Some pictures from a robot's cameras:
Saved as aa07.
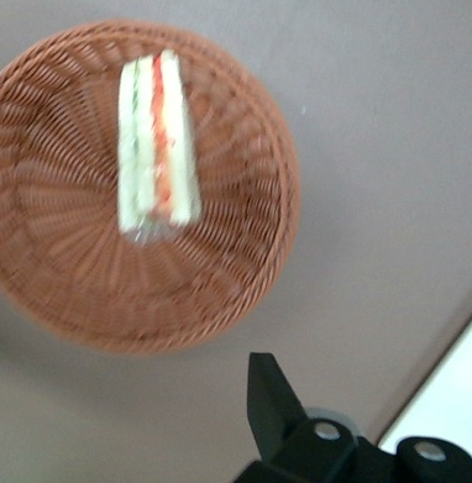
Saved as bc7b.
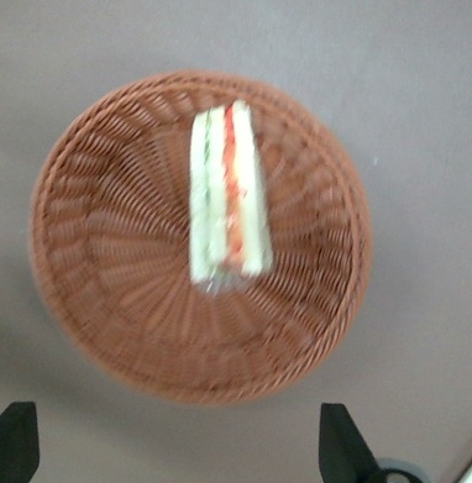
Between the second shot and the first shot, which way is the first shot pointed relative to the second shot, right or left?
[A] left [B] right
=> B
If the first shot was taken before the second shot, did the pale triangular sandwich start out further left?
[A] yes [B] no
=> A
